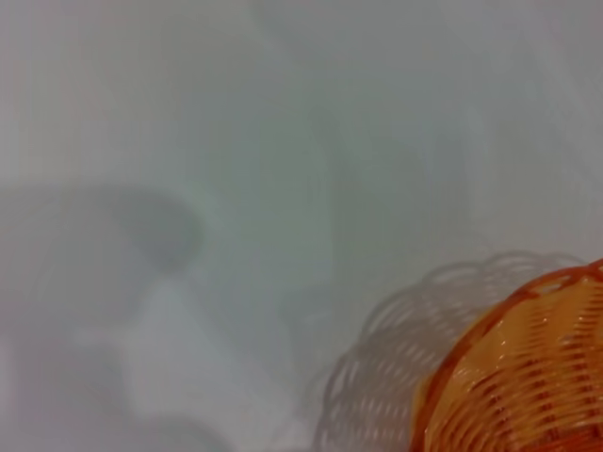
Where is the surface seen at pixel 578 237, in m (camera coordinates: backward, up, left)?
(-0.272, -0.004, -0.133)

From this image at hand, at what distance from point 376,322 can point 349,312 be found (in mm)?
13

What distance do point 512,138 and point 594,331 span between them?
0.308 feet

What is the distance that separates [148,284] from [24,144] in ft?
0.216

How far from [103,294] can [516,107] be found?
0.669 ft

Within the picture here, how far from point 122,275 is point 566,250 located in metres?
0.198

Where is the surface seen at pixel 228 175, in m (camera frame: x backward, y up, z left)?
(-0.224, 0.021, 0.026)

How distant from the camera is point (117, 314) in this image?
0.205 m

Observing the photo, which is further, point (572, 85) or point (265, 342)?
point (572, 85)

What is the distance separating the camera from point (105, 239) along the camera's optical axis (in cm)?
20.7

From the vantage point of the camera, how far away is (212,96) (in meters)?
0.228

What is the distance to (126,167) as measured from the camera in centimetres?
21.3

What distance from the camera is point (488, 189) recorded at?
0.861 feet

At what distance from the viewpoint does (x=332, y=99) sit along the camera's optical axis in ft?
0.801

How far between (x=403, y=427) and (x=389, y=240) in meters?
0.075

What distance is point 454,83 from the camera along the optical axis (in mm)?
267

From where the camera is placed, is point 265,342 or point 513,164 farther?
point 513,164

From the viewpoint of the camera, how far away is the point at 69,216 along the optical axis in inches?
8.06

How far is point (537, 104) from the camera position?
27.9 centimetres

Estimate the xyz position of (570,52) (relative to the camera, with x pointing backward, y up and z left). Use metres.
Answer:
(-0.289, 0.088, -0.137)
